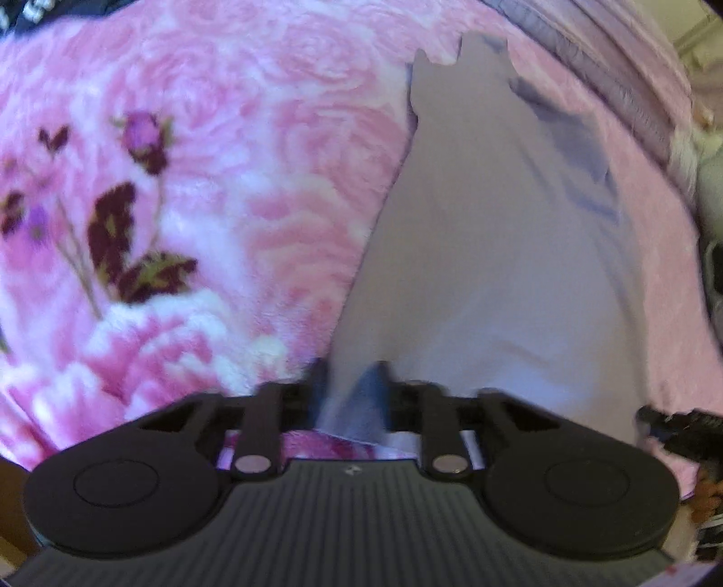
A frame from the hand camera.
Estimate how far from the lens the point at (343, 114) is. Give it in cm. Round it. Just the number. Answer: 21
Give me the depth of the point at (381, 333). Give it in cm. Round it. Just the number. Answer: 16
Depth comparison between the pink rose-patterned blanket @ (253, 136) and the pale grey-lilac garment @ (488, 235): which is farther? Answer: pale grey-lilac garment
